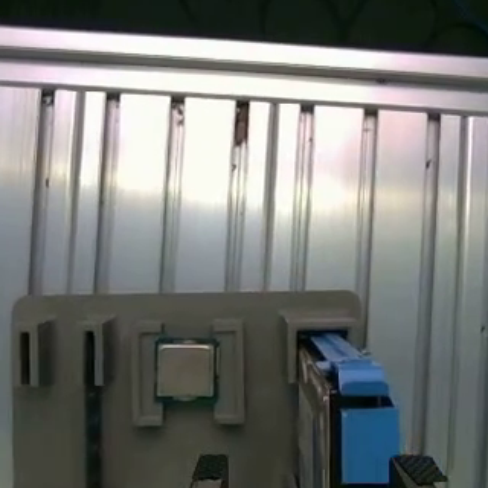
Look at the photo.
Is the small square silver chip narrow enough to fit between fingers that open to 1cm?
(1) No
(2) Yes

1

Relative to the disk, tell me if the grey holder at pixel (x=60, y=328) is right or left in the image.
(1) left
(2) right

1

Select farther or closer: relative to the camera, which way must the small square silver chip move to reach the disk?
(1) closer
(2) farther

1

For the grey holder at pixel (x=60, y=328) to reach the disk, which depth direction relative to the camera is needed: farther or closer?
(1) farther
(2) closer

2

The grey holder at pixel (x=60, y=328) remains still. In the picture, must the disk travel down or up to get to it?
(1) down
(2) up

2

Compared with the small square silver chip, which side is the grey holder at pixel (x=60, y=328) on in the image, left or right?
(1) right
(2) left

2

